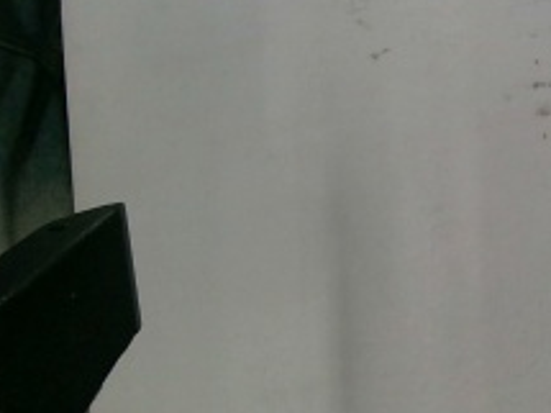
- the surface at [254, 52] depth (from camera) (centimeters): 22
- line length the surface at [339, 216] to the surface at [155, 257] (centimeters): 7
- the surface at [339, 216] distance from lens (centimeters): 21
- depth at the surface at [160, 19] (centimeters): 22
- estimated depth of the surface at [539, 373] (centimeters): 20
